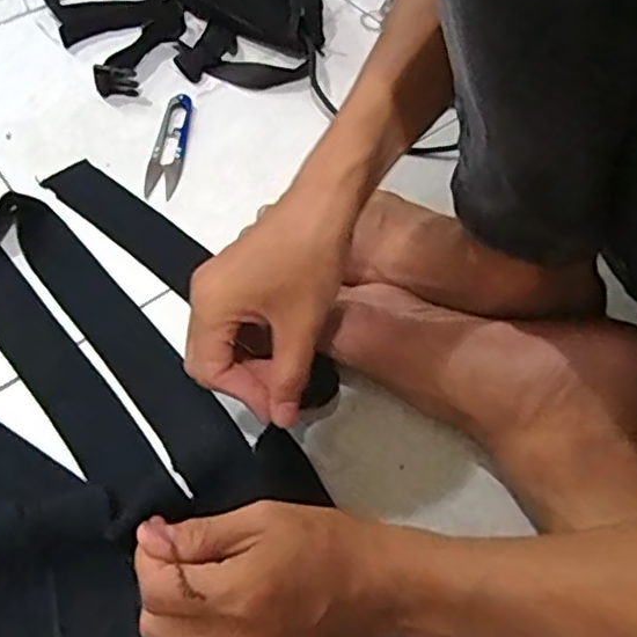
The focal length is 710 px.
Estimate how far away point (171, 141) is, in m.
0.607
